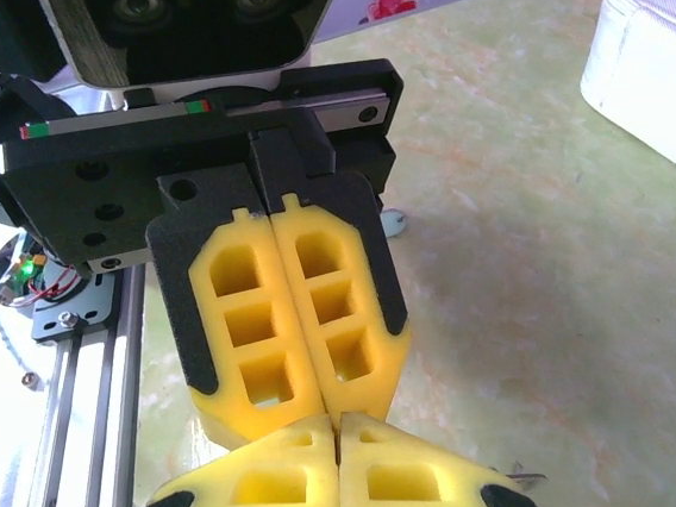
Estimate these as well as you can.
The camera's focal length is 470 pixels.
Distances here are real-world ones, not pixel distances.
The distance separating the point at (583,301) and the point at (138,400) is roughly 309 millimeters.
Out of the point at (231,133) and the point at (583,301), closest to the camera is the point at (231,133).
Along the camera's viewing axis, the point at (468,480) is 65 millimeters out.
